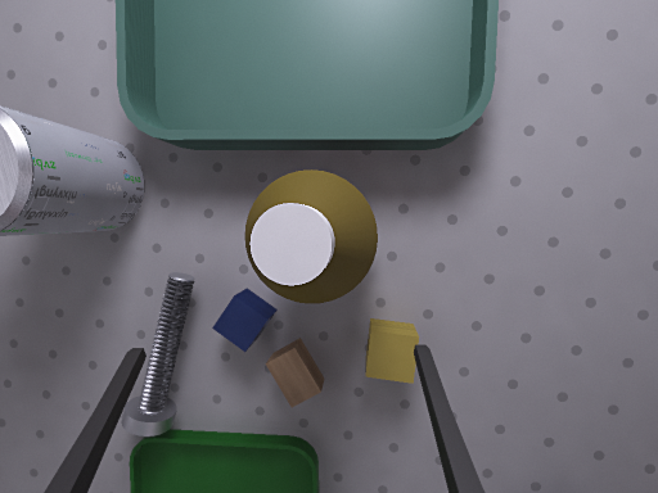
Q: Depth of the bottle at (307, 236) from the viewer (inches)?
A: 5.4 inches.
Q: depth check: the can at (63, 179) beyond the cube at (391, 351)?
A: No.
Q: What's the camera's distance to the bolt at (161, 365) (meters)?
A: 0.287 meters.
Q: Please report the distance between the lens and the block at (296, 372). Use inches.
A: 11.0 inches.
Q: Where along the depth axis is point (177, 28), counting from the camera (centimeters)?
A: 29.0 centimeters.
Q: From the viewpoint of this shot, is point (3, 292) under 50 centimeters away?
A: Yes.
